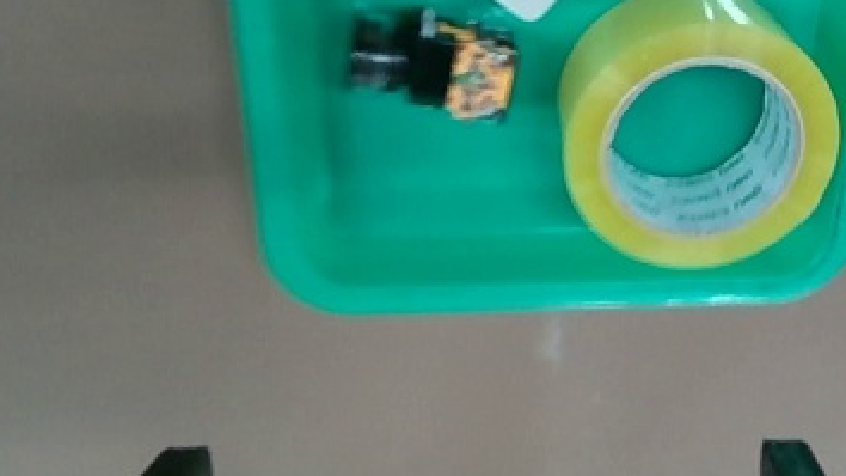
Operator: If a tool sits on the right side of the tape in the camera's view and pushes it sideways, will the tape move away from the gripper?
Robot: no
Operator: If every pixel's y were replaced by height minus y, which side would the tape land on, left or right?
Robot: right
